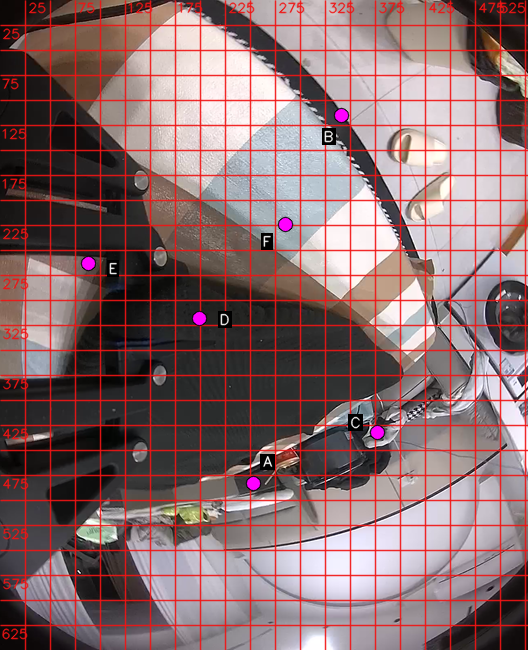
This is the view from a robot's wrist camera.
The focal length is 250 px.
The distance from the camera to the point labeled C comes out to 127 centimetres.
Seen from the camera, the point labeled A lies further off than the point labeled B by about 151 centimetres.
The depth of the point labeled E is 10 centimetres.
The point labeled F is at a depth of 12 centimetres.
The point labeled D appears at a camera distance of 10 centimetres.
